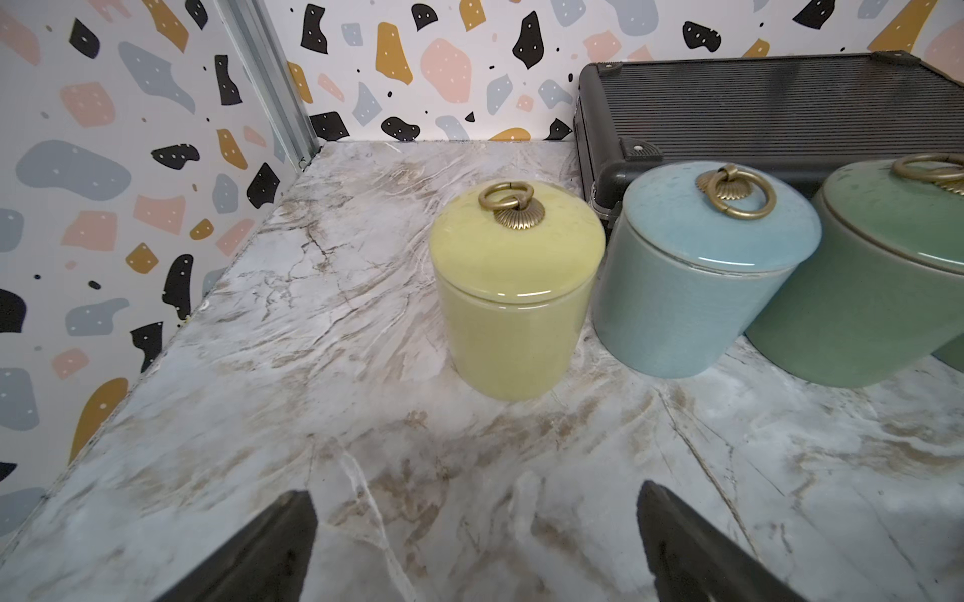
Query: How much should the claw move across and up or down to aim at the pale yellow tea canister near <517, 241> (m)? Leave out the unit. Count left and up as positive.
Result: -0.017, 0.049
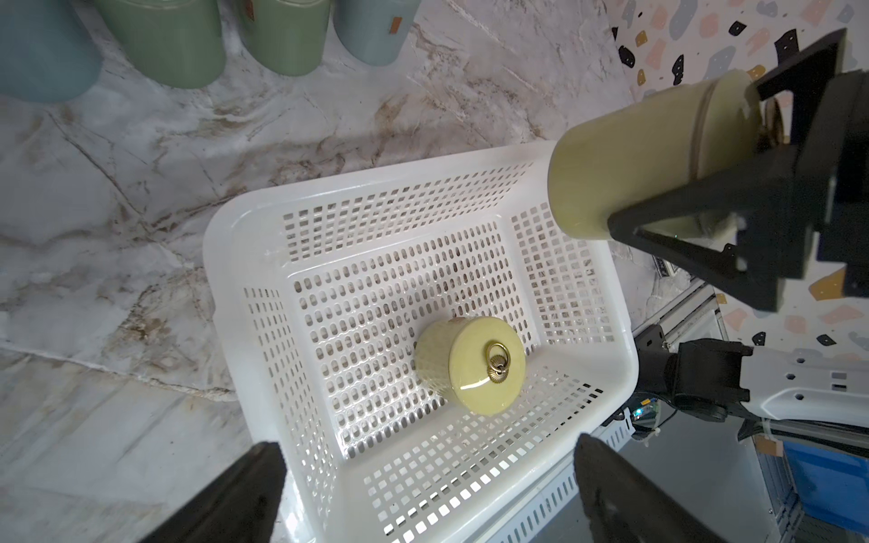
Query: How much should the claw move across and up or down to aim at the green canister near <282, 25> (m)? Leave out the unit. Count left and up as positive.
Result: 0.122, 0.152
